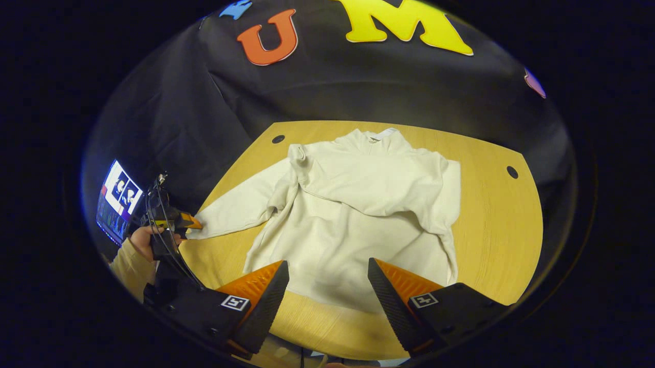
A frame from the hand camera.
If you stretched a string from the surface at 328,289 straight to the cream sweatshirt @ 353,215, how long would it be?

My estimate is 17.1 centimetres.

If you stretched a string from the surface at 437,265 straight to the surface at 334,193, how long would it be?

My estimate is 27.7 centimetres.

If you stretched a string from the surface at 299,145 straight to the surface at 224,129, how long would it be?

My estimate is 60.0 centimetres.

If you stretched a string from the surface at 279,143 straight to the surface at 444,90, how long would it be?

My estimate is 62.8 centimetres.

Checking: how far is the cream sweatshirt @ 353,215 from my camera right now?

Maybe 32.6 centimetres.

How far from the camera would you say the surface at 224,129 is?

About 75.3 centimetres.

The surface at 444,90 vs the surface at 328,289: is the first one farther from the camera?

yep

